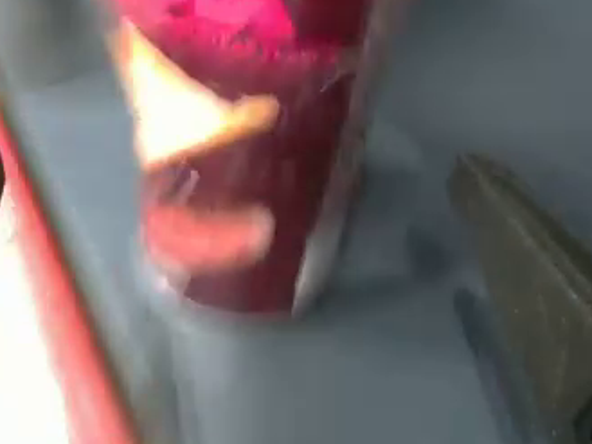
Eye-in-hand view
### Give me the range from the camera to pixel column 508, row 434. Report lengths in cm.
18.6 centimetres

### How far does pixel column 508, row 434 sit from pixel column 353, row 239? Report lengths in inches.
2.9 inches

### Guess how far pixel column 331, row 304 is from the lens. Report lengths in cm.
20.3 centimetres

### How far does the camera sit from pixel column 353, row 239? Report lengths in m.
0.218 metres

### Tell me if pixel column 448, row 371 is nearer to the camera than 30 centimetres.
Yes

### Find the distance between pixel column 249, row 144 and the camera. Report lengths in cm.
13.6 centimetres

